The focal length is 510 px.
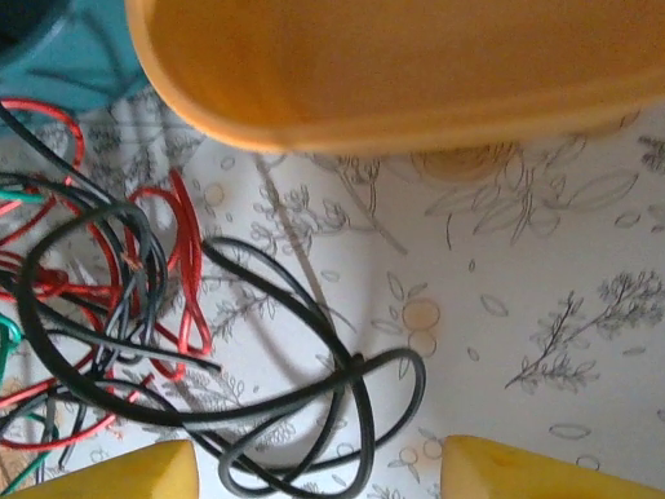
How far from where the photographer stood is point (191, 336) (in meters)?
0.202

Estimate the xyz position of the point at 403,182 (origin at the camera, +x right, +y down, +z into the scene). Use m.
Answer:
(0.025, -0.023, 0.179)

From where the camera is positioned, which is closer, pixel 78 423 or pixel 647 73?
pixel 647 73

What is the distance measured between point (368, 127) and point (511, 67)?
76 millimetres

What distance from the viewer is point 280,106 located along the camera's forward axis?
0.185m

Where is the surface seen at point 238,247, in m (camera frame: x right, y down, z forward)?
(-0.037, -0.001, 0.198)

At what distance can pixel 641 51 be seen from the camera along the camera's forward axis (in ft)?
0.496

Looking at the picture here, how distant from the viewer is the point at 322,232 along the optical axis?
0.188m

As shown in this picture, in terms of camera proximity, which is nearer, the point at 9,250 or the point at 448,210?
the point at 448,210

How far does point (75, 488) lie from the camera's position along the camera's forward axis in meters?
0.069

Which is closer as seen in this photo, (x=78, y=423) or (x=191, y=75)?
(x=191, y=75)

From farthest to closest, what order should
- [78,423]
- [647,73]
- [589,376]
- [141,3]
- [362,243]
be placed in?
[78,423] > [362,243] > [589,376] > [141,3] > [647,73]

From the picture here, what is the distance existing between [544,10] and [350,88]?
0.214 ft

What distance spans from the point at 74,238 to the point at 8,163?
56 millimetres

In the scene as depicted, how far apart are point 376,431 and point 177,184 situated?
12.4 cm

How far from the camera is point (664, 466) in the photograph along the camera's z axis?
0.496ft

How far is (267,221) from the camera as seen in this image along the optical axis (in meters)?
0.195

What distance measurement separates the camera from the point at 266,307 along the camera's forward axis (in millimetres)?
194

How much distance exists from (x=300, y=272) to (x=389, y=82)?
2.93 inches

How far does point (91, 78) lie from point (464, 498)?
0.589 feet

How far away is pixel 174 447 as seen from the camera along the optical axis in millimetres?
83

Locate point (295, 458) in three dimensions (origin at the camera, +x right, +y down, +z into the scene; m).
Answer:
(-0.014, 0.079, 0.188)

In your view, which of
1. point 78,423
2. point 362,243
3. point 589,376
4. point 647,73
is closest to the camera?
point 647,73
